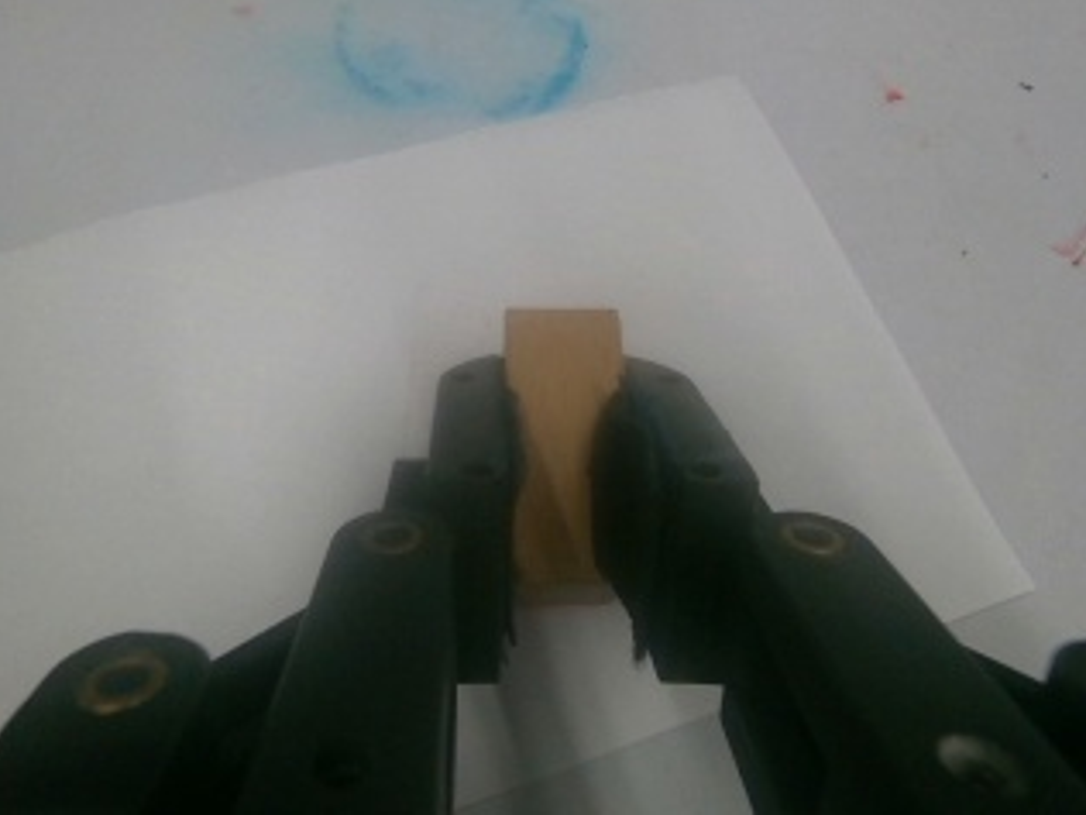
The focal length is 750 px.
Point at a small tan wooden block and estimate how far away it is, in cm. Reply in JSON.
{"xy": [561, 342], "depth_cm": 9.6}
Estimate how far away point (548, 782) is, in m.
0.098
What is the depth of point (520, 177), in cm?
13.3
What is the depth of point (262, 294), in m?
0.122
